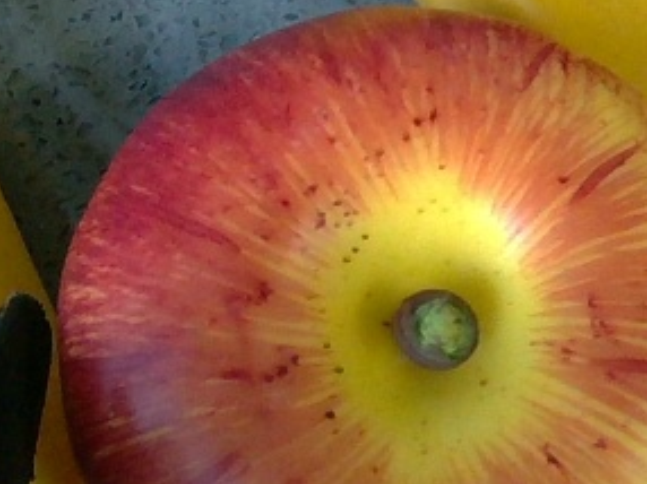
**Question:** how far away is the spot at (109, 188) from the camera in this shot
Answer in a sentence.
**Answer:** Seen from the camera, the spot at (109, 188) lies at a depth of 0.087 m.

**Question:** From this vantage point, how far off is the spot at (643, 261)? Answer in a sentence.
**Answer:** Measured from the camera, the spot at (643, 261) is 0.078 m away.

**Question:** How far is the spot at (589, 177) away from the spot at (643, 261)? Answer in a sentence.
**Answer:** Taking depth into account, the spot at (589, 177) and the spot at (643, 261) are 0.009 m apart.

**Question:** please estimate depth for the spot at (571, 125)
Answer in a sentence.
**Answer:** In this image, the depth of the spot at (571, 125) is roughly 0.081 m.

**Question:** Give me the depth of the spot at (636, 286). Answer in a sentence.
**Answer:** Relative to the camera, the spot at (636, 286) sits at a depth of 0.078 m.

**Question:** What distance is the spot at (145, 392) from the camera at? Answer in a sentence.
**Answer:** Relative to the camera, the spot at (145, 392) sits at a depth of 0.080 m.

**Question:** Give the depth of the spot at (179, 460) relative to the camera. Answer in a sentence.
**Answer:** In this image, the depth of the spot at (179, 460) is roughly 0.079 m.

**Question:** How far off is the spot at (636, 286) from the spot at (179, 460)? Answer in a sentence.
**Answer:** The distance from the spot at (179, 460) to the spot at (636, 286) is 0.042 m.

